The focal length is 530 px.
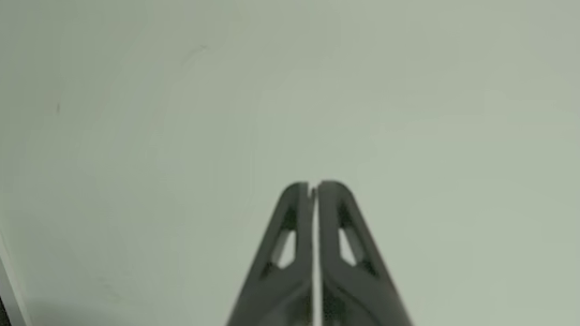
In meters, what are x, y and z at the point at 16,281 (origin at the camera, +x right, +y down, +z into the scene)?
(-0.407, 0.177, 0.784)

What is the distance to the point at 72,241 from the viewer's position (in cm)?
74.2

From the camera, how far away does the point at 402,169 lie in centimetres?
66.6

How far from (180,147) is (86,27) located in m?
0.177

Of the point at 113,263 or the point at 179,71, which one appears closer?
the point at 179,71

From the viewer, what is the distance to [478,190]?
677 mm

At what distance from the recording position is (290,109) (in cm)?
63.0

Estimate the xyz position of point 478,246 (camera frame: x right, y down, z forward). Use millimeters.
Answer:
(263, 116, 723)

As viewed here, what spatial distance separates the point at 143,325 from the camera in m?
0.816

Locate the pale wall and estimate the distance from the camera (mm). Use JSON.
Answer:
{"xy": [473, 16], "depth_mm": 569}

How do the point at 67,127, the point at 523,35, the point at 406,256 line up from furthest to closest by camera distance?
1. the point at 406,256
2. the point at 67,127
3. the point at 523,35

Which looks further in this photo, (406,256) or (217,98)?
(406,256)

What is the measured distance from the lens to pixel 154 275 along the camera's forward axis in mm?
766

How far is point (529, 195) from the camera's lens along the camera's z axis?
0.680 meters

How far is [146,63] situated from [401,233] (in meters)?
0.397

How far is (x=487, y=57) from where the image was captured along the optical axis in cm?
59.1

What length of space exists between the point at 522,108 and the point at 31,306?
0.757 metres

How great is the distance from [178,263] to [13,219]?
0.767 ft
